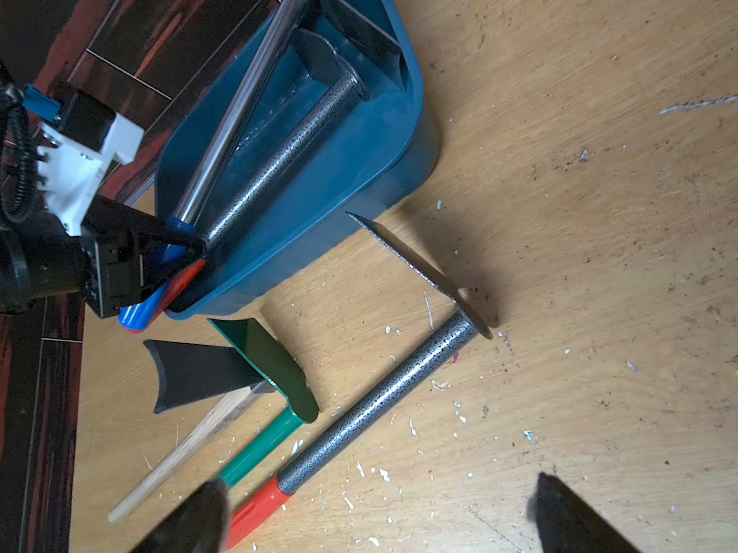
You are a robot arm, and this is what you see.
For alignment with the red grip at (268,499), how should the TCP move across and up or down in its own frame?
9.7 centimetres to the left; 20.7 centimetres down.
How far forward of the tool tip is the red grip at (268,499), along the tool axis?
14.5 centimetres.
